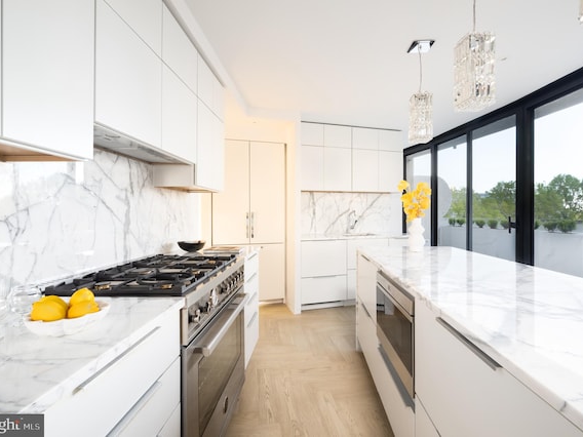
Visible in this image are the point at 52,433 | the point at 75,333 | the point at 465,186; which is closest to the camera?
the point at 52,433

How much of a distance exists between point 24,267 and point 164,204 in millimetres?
1124

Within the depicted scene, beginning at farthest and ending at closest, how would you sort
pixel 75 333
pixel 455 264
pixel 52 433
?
pixel 455 264 > pixel 75 333 > pixel 52 433

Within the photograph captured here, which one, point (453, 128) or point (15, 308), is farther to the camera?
point (453, 128)

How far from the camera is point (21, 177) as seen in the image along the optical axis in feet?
3.68

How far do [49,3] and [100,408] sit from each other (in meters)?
1.18

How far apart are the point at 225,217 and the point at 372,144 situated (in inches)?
98.5

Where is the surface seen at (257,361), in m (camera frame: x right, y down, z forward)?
(-0.30, 1.28, 2.43)

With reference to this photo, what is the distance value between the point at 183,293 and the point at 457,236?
447 cm

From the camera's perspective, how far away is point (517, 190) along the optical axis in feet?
10.5

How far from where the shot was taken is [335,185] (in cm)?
403

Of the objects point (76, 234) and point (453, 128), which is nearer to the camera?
point (76, 234)

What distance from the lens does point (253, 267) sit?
2434 mm

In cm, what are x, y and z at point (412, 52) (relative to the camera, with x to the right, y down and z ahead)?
(102, -139, 222)

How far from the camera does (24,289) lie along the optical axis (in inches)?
39.6

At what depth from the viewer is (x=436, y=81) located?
8.99 ft

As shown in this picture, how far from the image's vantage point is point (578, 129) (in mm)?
2577

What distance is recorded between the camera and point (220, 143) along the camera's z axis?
2.47m

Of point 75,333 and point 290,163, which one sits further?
point 290,163

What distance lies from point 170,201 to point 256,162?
68.3 inches

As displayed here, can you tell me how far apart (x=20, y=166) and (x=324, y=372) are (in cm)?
230

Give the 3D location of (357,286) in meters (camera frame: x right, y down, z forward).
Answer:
(0.64, 0.66, 2.58)

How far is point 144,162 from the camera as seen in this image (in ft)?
6.45
